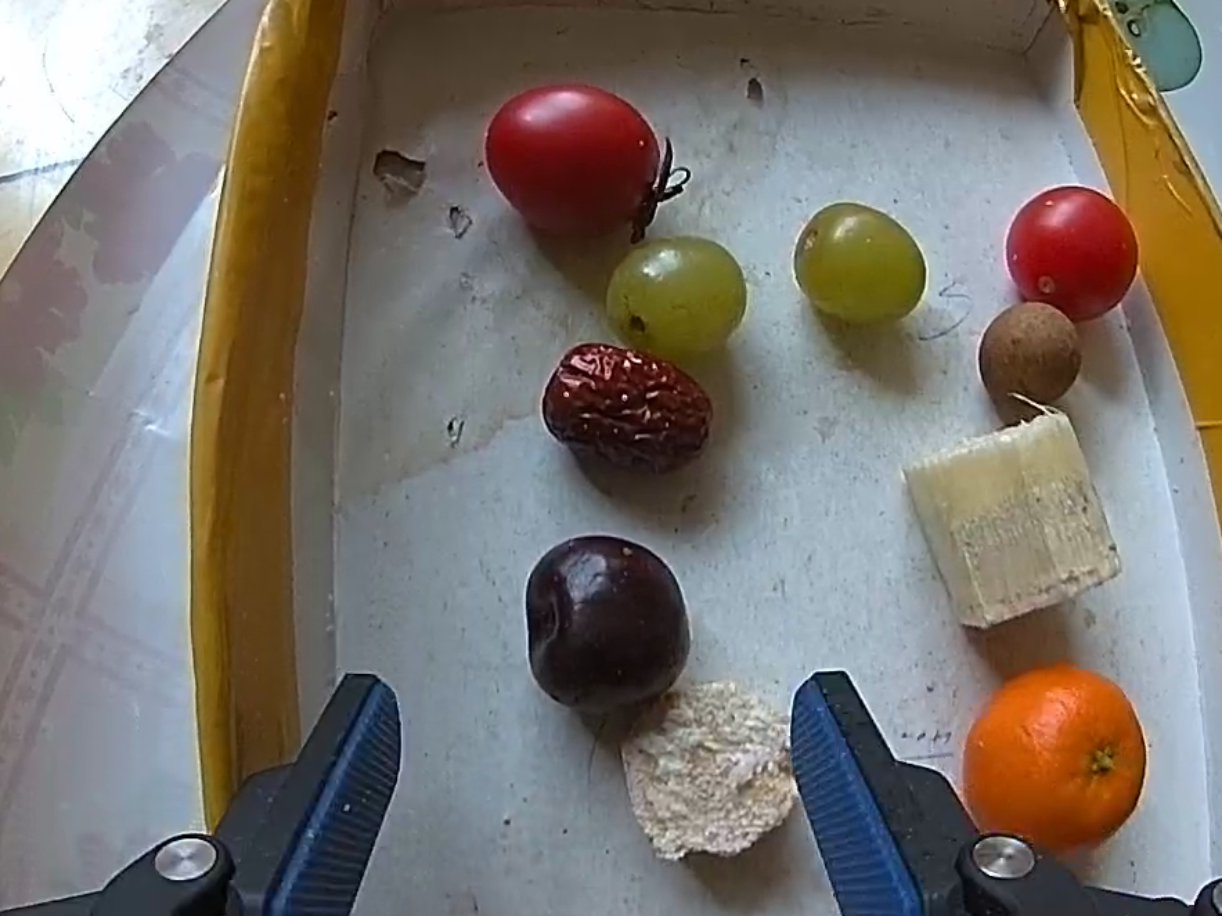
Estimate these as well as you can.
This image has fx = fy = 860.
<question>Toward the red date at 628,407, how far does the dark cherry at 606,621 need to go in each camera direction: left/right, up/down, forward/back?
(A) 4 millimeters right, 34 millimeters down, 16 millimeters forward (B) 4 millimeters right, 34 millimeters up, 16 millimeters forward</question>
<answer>B</answer>
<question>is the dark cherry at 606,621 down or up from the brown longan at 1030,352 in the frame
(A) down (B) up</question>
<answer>A</answer>
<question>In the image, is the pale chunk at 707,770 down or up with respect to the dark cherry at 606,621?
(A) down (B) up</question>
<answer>A</answer>
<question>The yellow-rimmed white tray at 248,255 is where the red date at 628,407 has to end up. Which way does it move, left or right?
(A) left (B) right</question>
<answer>A</answer>
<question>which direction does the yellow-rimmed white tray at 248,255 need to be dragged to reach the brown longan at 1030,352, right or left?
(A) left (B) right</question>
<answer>B</answer>
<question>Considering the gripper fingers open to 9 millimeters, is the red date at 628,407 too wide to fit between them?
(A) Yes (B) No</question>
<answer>A</answer>
